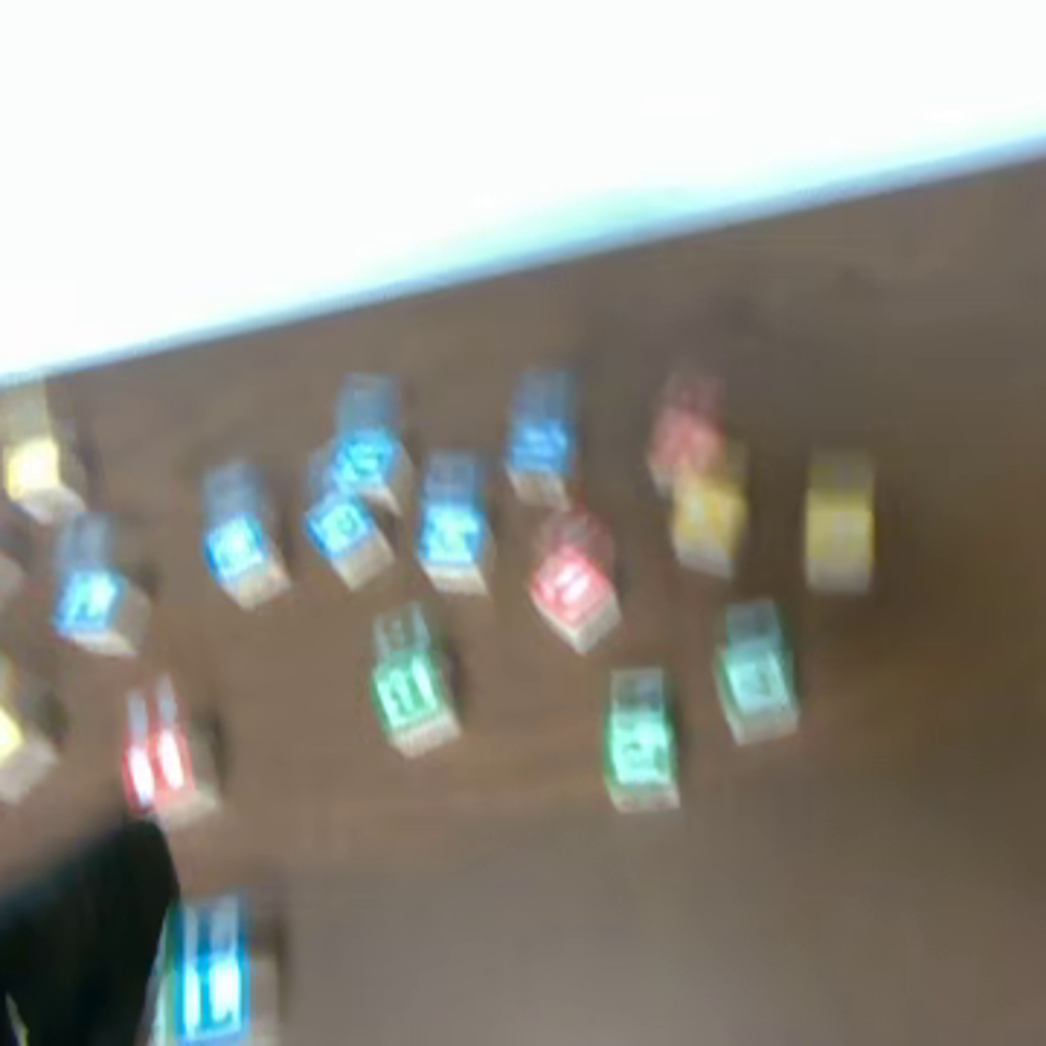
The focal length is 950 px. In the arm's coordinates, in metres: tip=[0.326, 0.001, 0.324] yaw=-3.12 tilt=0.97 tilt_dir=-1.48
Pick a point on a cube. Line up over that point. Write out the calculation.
Cube: at (643, 745)
Going straight down, the gripper lands at: (715, 1024)
Gap right in the image ≈ -0.026 m
Gap up in the image ≈ 0.107 m
Image right, in the arm's axes = (cos(yaw), sin(yaw)) = (cos(-3.12), sin(-3.12)) = (-1.000, -0.022)
Image up, in the arm's axes = (-sin(yaw), cos(yaw)) = (0.022, -1.000)
Move = gap right * image right + gap up * image up = -0.026 * (-1.000, -0.022) + 0.107 * (0.022, -1.000) = (0.028, -0.106) m
Target = tip + move = (0.326, 0.001) + (0.028, -0.106) = (0.354, -0.105) m
Distance to move = sqrt(0.028^2 + (-0.106)^2) = 0.110 m
Lined up to begin with (within 0.02 m)? 0.110 >= 0.02, so no
